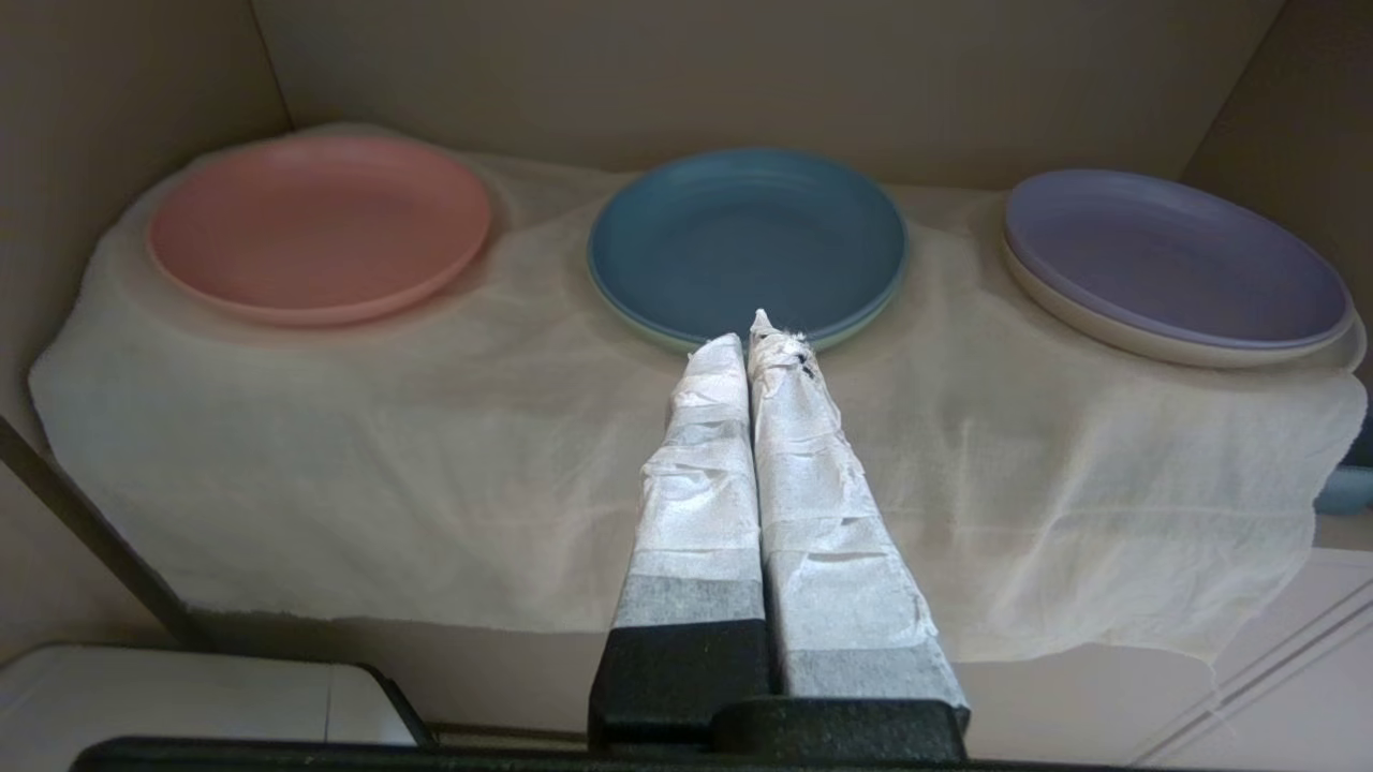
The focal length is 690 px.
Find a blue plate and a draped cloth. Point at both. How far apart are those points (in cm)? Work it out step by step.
Blue plate: pixel (746, 240), depth ≈ 43.2 cm
Draped cloth: pixel (429, 473), depth ≈ 35.7 cm
Offset in the image plane ≈ 21.8 cm
Depth offset = 43.2 − 35.7 = 7.5 cm
Distance = √(offset in the image plane² + depth offset²) = √(21.8² + 7.5²) = 23.1 cm
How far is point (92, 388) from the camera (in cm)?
35.0
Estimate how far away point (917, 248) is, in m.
0.418
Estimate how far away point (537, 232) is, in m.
0.439
